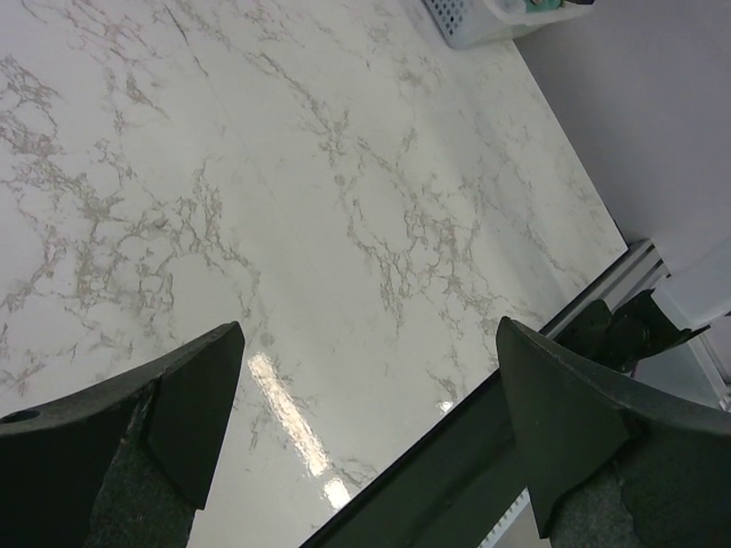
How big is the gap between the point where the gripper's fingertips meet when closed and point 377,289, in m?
0.333

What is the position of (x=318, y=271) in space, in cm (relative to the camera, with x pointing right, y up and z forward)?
(-5.5, 0.5, 45.5)

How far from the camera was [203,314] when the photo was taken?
0.392 meters

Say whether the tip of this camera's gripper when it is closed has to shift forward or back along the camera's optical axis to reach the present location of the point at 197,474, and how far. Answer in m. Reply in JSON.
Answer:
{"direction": "back", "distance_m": 0.037}

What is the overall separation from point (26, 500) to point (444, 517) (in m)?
0.457

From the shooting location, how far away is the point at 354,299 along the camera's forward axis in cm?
46.7

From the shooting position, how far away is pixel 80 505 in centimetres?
6.9

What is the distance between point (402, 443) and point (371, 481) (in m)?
0.048

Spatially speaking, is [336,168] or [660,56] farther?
[660,56]

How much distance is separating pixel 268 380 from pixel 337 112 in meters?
0.311

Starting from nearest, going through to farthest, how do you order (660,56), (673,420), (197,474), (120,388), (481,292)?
(673,420) → (120,388) → (197,474) → (481,292) → (660,56)

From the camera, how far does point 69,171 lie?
37.0cm

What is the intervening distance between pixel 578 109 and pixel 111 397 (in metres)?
0.846

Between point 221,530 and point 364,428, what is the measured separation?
0.150 metres

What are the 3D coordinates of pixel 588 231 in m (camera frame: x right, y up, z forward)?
(0.336, 0.069, 0.691)

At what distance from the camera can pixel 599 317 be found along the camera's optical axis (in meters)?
0.633

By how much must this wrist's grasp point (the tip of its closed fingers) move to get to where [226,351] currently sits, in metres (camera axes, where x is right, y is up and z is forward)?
(-0.042, -0.004, -0.014)

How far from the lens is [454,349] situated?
1.675 feet

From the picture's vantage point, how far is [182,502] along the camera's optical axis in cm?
10.4

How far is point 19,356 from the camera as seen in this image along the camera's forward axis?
0.324 metres

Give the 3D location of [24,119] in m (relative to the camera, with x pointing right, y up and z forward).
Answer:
(-0.286, 0.129, 0.364)

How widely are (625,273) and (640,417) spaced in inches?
28.66

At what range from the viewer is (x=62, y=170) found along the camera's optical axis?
368 mm

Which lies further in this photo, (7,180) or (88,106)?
(88,106)

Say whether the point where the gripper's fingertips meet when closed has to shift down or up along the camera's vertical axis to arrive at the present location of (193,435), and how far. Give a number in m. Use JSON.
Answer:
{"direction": "down", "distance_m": 0.021}

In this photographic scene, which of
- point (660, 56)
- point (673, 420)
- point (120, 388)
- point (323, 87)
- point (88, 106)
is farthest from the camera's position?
point (660, 56)

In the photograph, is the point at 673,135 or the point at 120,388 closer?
the point at 120,388
